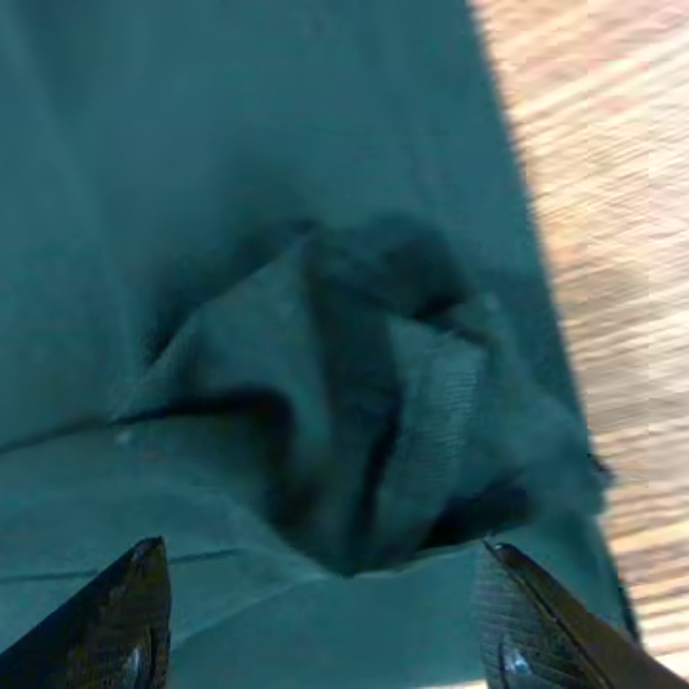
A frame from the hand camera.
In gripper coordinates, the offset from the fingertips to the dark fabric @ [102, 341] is 2.4 inches left, 0.2 inches up and 2.9 inches forward.
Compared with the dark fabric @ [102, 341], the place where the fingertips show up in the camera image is lower.
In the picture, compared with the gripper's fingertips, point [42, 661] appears lower.
